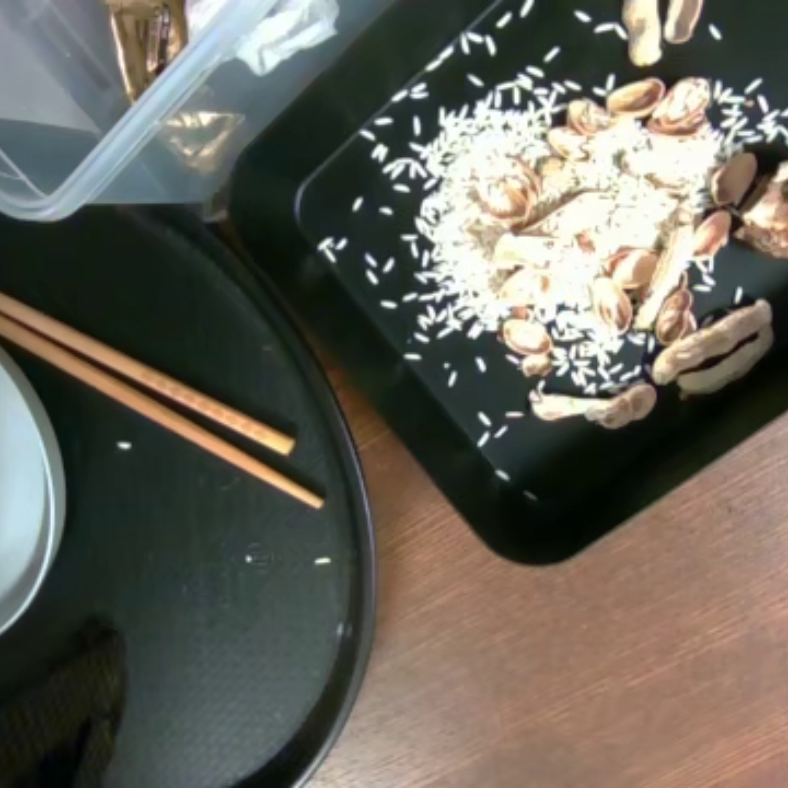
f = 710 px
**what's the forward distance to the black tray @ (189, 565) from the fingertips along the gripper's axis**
19.6 cm along the approach axis.

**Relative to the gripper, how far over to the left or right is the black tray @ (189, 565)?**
Just about 12.7 cm to the left.

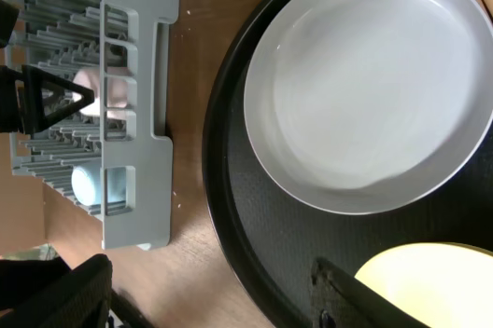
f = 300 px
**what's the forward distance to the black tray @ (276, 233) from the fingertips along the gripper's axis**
18.3 cm along the approach axis.

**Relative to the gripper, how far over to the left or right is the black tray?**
Just about 7.0 cm to the right.

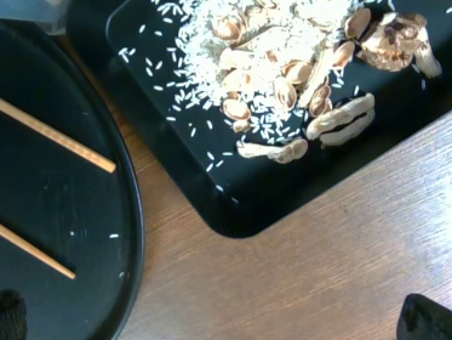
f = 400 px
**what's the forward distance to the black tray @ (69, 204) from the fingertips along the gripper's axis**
20.0 cm along the approach axis.

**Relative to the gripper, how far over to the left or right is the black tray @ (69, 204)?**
Just about 11.3 cm to the left.

